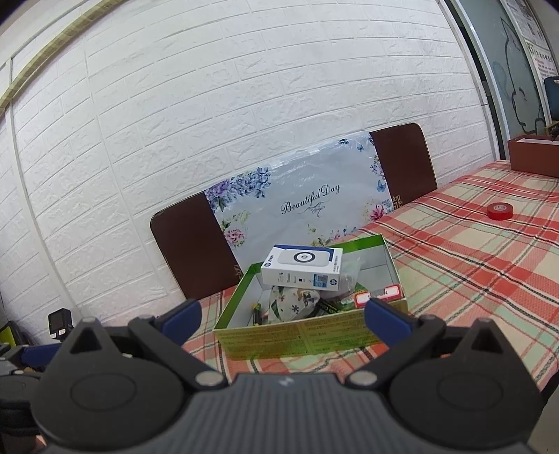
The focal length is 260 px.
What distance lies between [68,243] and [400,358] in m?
0.817

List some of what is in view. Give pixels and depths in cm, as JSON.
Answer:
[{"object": "red tape roll", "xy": [499, 210], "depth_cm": 45.3}, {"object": "white HP carton", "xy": [302, 271], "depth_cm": 36.7}]

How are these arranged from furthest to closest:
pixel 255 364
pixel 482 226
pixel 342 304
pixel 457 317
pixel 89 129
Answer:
pixel 89 129 → pixel 482 226 → pixel 342 304 → pixel 255 364 → pixel 457 317

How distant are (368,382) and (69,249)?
2.675 feet

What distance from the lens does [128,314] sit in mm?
641

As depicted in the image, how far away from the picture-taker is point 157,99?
0.535m

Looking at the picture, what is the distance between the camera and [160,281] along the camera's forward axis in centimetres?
64.6

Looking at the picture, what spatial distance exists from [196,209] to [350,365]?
0.495 m

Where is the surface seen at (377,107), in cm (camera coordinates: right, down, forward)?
(27.8, -40.9, 68.3)

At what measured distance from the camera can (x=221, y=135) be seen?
0.604m

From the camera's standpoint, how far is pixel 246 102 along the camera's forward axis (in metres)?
0.597

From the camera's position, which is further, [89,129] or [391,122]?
[391,122]

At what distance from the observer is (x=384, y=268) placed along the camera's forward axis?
48.0 cm

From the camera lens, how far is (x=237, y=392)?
0.051 meters

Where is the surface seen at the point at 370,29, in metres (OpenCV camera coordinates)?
(0.280, -0.703, 0.615)

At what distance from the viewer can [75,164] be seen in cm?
51.0

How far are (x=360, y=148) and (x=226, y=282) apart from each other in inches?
20.40

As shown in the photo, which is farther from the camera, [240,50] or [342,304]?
[240,50]
